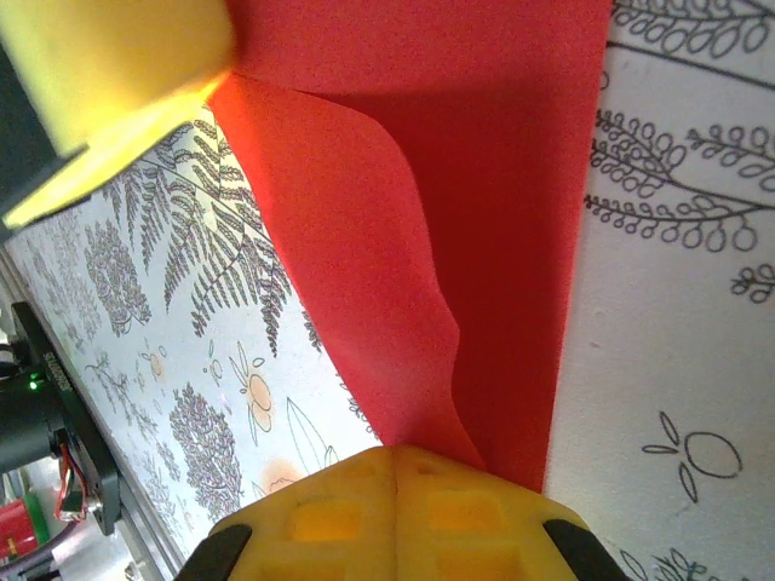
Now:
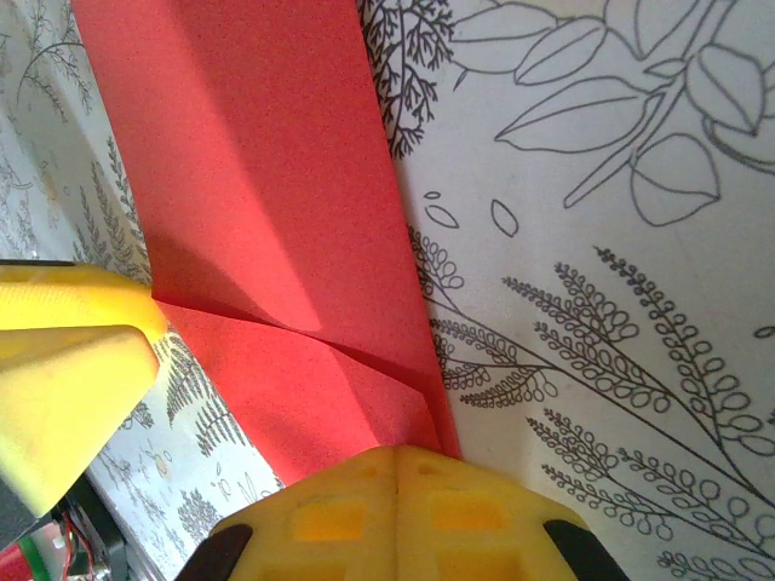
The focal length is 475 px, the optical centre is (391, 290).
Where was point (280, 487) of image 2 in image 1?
[273, 347]
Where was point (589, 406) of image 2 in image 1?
[650, 83]
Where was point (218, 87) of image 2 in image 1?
out of view
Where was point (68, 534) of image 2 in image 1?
[66, 470]
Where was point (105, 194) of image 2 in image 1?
hidden
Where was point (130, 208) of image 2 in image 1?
hidden
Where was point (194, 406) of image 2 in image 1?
[191, 276]
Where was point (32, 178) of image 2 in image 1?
hidden
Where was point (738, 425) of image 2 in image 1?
out of view
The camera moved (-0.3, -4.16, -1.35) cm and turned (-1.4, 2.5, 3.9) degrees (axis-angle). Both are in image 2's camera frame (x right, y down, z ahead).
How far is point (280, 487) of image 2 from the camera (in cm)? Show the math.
Match in image 1: (273, 347)
Lens distortion: small
Without the rotation = (273, 347) rotated by (1.4, -2.5, -3.9) degrees = (255, 345)
Parallax in y = 345 - 487 = -142 px
Pixels from centre = 345 - 290 = 55 px
Depth = (focal length · move down - pixels from centre · move ahead) / parallax = (475 · (-4.16) - 55 · (-1.35)) / (-142) = (-1976 - (-74.25)) / (-142) = -1901.75 / (-142) = 13.4 cm
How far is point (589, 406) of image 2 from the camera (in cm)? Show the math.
Match in image 1: (650, 83)
Lens distortion: small
Without the rotation = (650, 83) rotated by (1.4, -2.5, -3.9) degrees = (612, 57)
Parallax in y = 57 - 406 = -349 px
Pixels from centre = 57 - 290 = -233 px
Depth = (focal length · move down - pixels from centre · move ahead) / parallax = (475 · (-4.16) - (-233) · (-1.35)) / (-349) = (-1976 - 314.55) / (-349) = -2290.55 / (-349) = 6.6 cm
